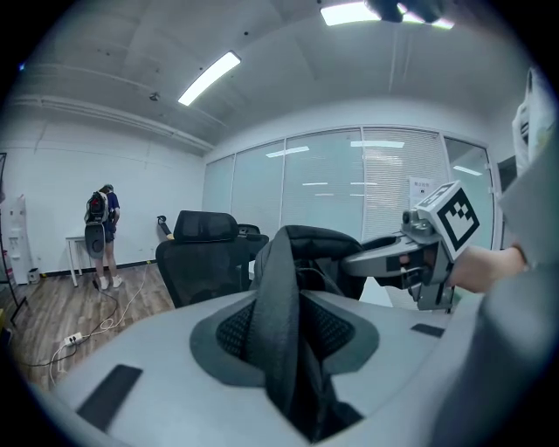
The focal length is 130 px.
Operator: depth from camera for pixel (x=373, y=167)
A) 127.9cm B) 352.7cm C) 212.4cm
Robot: A)
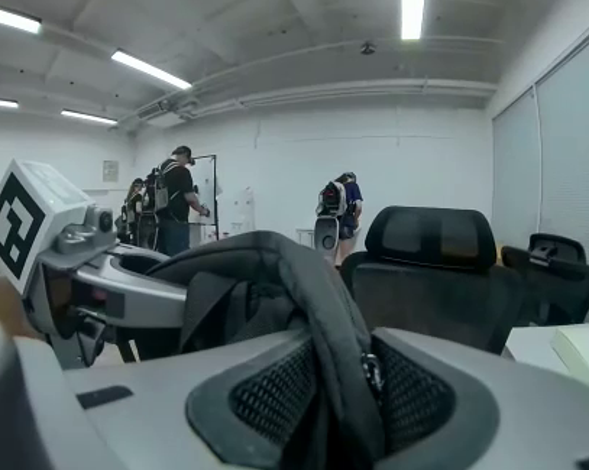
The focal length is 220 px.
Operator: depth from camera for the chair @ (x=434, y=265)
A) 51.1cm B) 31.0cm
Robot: A)
